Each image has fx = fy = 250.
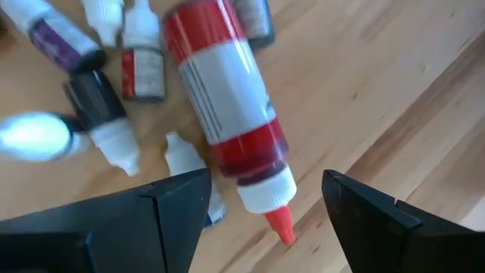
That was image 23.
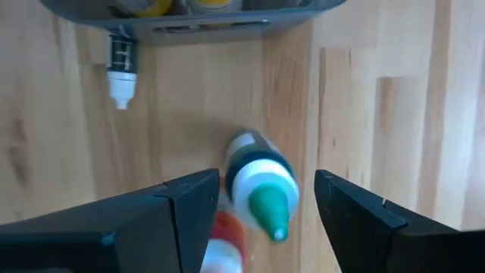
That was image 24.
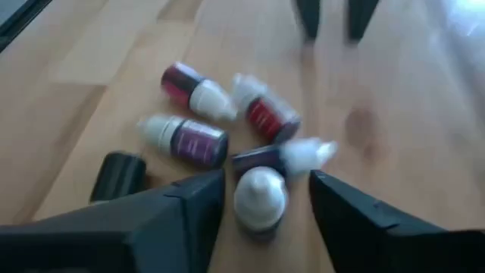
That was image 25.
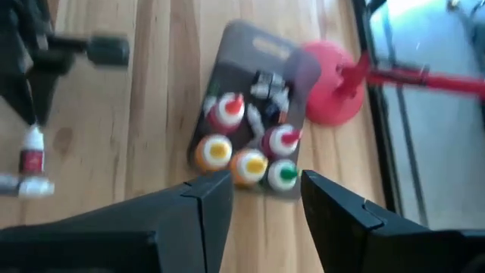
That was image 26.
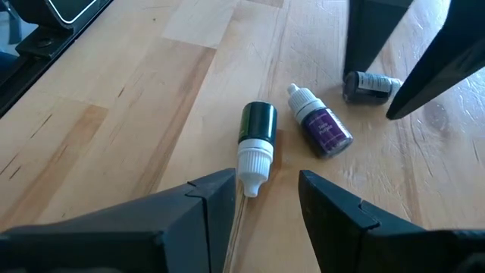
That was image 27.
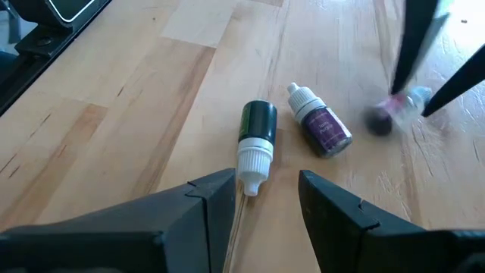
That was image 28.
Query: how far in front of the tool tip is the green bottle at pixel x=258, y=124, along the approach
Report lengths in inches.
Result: 1.0 inches
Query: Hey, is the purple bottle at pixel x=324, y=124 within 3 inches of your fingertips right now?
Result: yes
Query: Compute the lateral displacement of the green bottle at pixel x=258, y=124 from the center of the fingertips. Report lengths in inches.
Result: 0.2 inches to the left
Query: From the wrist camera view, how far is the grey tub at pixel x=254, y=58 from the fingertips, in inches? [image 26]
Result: 11.0 inches
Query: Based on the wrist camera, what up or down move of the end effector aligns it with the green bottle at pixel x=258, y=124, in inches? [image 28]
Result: 0.7 inches up
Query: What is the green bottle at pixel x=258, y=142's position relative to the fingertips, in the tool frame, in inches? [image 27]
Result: 0.2 inches to the left, 0.4 inches up, 0.7 inches forward
